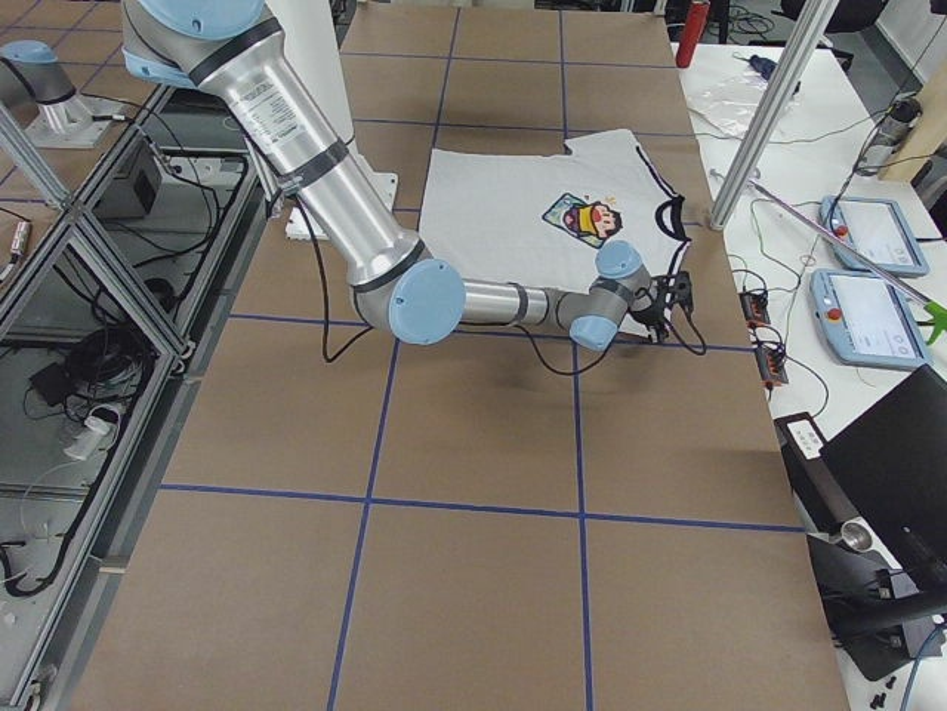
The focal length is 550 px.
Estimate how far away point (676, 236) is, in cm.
142.4
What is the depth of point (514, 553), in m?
0.969
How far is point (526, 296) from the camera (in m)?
1.021
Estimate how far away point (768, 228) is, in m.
1.593
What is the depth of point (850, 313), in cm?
136.9
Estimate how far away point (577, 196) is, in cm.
152.0
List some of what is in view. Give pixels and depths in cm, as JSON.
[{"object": "aluminium frame post", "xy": [810, 25], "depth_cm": 101.8}, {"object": "white paper in plastic sleeve", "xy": [731, 97], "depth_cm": 197.6}, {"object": "black laptop", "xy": [878, 485], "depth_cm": 90.9}, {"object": "folded dark plaid umbrella", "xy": [756, 62], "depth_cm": 208.7}, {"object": "red cylinder bottle", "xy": [696, 22], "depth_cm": 198.7}, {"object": "metal reacher grabber tool", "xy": [847, 246], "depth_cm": 148.9}]
